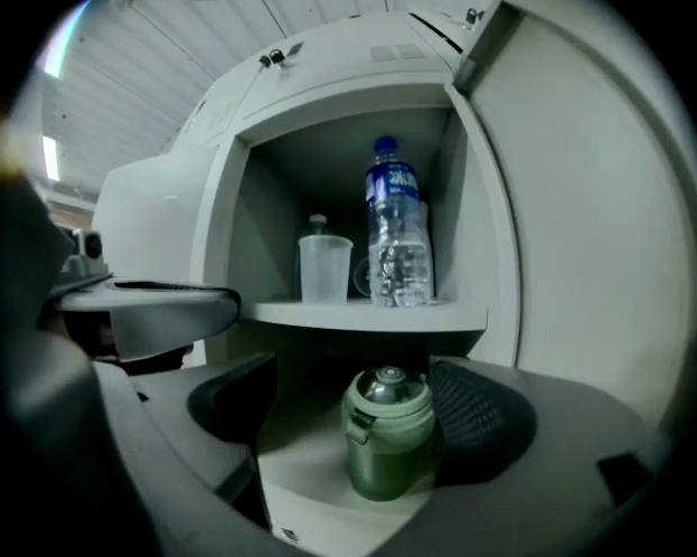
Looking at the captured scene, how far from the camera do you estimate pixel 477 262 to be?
0.145 m

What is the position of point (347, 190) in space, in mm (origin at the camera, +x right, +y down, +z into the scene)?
(-3, -190, 341)

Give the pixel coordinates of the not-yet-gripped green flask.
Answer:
(386, 444)

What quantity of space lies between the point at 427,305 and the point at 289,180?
1.086 feet

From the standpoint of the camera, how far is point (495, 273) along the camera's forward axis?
0.114 m

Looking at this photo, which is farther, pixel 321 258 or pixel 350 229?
pixel 350 229

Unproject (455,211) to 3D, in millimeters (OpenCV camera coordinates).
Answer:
(140, -87, 189)

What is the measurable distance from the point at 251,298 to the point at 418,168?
354 mm

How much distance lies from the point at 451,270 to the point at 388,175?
15.8 centimetres

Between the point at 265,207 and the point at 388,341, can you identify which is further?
the point at 388,341

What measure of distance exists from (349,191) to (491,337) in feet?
1.162

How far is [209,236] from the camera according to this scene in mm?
144

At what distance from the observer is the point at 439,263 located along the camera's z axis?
28.7 centimetres

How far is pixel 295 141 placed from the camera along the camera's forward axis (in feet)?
0.668

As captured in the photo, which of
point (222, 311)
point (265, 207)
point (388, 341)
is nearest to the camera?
point (222, 311)

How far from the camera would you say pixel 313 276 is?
184 mm

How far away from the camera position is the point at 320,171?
0.908 ft

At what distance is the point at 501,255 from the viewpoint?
10.4 cm
